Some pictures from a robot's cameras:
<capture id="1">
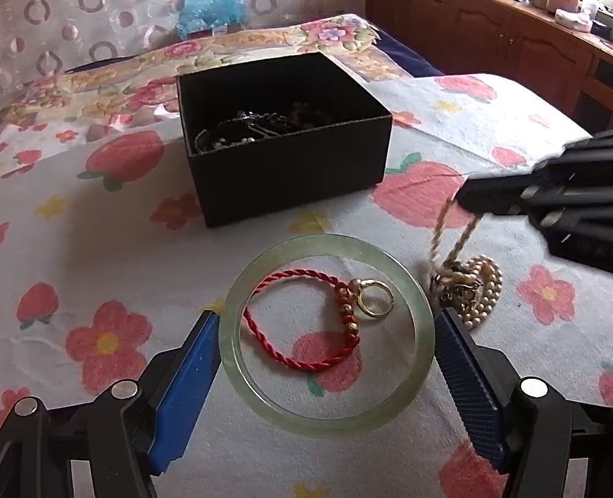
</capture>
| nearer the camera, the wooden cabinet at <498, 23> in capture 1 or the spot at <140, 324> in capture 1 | spot at <140, 324> in capture 1 |
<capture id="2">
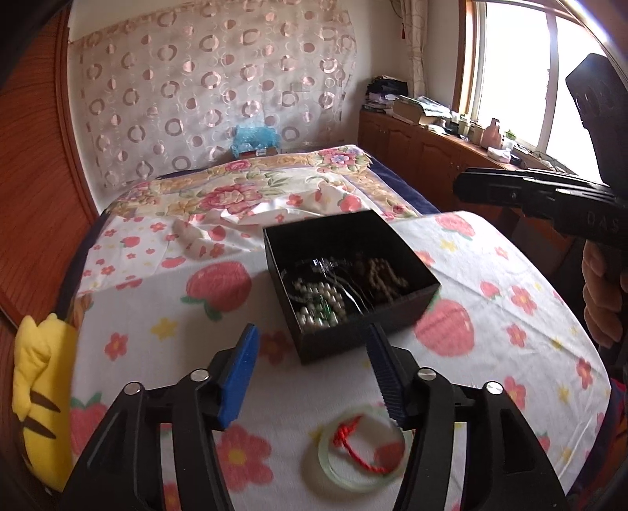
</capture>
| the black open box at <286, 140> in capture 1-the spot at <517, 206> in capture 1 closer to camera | spot at <517, 206> in capture 1 |
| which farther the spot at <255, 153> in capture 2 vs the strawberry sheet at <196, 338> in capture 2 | spot at <255, 153> in capture 2 |
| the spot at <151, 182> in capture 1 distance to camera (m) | 0.26 |
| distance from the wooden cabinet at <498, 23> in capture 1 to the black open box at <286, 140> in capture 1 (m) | 1.49 |
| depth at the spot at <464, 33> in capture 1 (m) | 1.33 |
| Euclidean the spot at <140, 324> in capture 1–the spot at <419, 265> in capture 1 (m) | 0.16 |
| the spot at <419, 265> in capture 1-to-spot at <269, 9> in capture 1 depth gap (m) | 1.52 |
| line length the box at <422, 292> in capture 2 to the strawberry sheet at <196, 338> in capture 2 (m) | 0.20 |
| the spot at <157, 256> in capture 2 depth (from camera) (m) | 0.64 |
